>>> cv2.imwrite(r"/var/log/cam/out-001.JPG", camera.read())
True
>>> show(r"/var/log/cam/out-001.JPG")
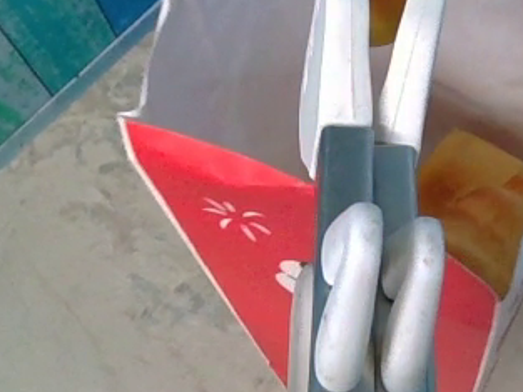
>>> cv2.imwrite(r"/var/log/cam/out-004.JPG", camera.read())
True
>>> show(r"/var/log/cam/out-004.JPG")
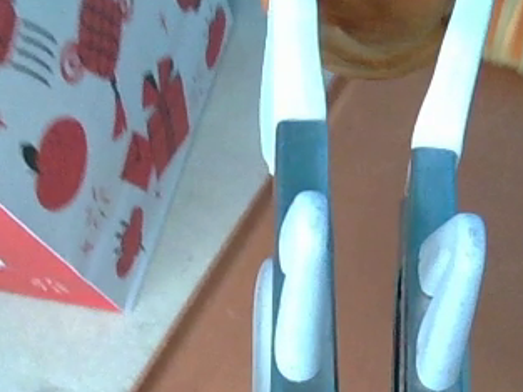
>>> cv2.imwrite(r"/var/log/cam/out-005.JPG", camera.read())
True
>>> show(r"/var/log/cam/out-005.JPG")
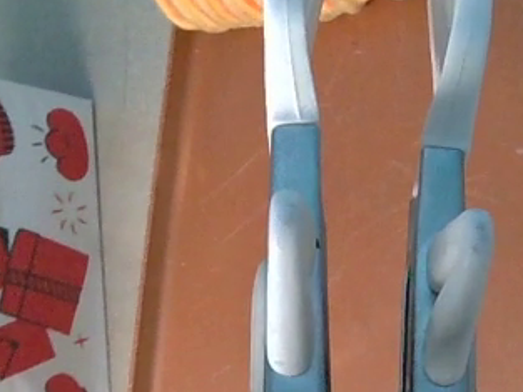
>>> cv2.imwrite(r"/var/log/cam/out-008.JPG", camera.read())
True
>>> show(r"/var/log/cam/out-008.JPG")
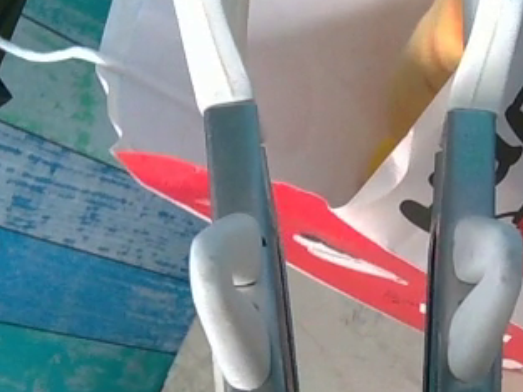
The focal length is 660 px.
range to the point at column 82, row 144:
58.6cm
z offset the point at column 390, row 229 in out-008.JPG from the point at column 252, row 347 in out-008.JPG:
8.4cm
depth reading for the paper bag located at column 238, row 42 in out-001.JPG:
24.8cm
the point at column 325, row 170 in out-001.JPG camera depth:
10.0cm
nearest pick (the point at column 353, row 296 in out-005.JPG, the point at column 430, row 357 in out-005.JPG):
The point at column 430, row 357 in out-005.JPG
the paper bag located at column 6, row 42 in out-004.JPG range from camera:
24.9cm
